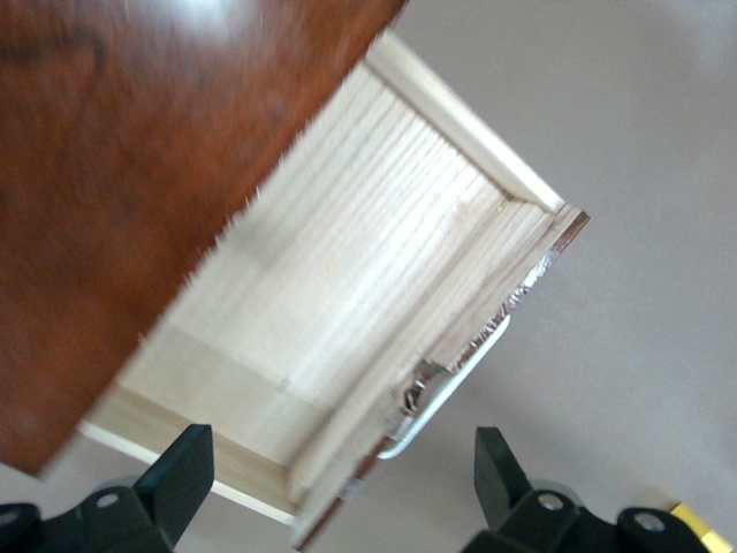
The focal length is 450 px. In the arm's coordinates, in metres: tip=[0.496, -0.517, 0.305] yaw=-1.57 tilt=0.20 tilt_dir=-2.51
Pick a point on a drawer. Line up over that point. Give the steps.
Drawer: pixel (346, 298)
Where the gripper would land: (329, 300)
Error right in the image ≈ 0.013 m
Error up in the image ≈ 0.000 m
Image right, in the arm's axes = (cos(yaw), sin(yaw)) = (cos(-1.57), sin(-1.57)) = (0.001, -1.000)
Image up, in the arm's axes = (-sin(yaw), cos(yaw)) = (1.000, 0.001)
Move = error right * image right + error up * image up = 0.013 * (0.001, -1.000) + 0.000 * (1.000, 0.001) = (0.000, -0.013) m
New position = tip + move = (0.496, -0.517) + (0.000, -0.013) = (0.496, -0.530) m
Length of the move = sqrt(0.000^2 + (-0.013)^2) = 0.013 m
Already lined up (within 0.02 m)? 0.013 < 0.02, so yes
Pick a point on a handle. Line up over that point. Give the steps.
Handle: pixel (448, 386)
Where the gripper would land: (329, 300)
Error right in the image ≈ 0.086 m
Error up in the image ≈ -0.062 m
Image right, in the arm's axes = (cos(yaw), sin(yaw)) = (cos(-1.57), sin(-1.57)) = (0.001, -1.000)
Image up, in the arm's axes = (-sin(yaw), cos(yaw)) = (1.000, 0.001)
Move = error right * image right + error up * image up = 0.086 * (0.001, -1.000) + (-0.062) * (1.000, 0.001) = (-0.062, -0.086) m
New position = tip + move = (0.496, -0.517) + (-0.062, -0.086) = (0.434, -0.603) m
Length of the move = sqrt((-0.062)^2 + (-0.086)^2) = 0.106 m
Already lined up (within 0.02 m)? 0.106 >= 0.02, so no
